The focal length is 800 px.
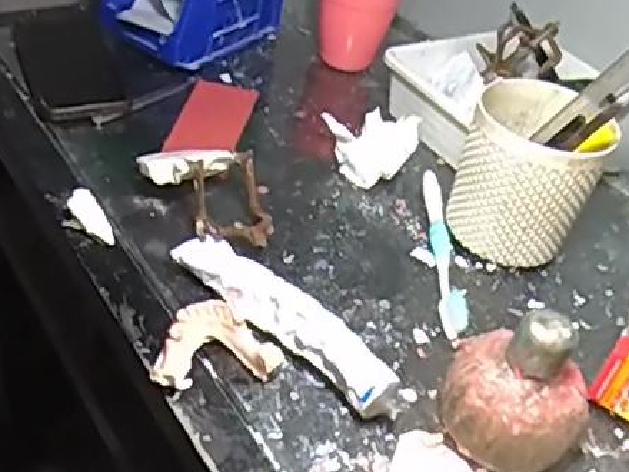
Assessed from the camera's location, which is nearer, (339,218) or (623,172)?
(339,218)

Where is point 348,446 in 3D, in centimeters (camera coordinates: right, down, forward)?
(1.8, 11.8, 45.4)

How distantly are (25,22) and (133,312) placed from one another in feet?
1.120

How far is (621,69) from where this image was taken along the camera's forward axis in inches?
21.54

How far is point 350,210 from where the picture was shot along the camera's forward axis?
616 millimetres

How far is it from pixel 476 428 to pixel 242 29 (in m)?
0.465

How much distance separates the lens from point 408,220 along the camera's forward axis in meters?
0.615

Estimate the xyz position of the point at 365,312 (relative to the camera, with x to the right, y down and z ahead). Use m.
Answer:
(0.033, 0.050, 0.534)

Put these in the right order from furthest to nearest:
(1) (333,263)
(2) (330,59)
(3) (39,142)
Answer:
(2) (330,59) > (3) (39,142) > (1) (333,263)

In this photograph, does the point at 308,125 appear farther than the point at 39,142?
Yes

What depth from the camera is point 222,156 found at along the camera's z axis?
564 mm

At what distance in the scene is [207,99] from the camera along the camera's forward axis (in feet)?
2.244

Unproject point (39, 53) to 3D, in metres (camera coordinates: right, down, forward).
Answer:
(-0.250, -0.165, 0.701)

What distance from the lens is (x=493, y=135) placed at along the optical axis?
0.538 meters

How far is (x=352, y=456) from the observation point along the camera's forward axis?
44.9 cm

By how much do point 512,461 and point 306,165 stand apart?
29.3 cm

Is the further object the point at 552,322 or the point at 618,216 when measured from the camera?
the point at 618,216

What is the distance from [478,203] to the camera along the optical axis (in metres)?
0.581

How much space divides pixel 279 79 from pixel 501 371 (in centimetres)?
40.1

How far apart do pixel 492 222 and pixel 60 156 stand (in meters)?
0.332

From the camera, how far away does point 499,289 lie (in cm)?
57.7

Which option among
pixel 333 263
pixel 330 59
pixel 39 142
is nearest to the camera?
pixel 333 263

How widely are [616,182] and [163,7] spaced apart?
0.425 metres
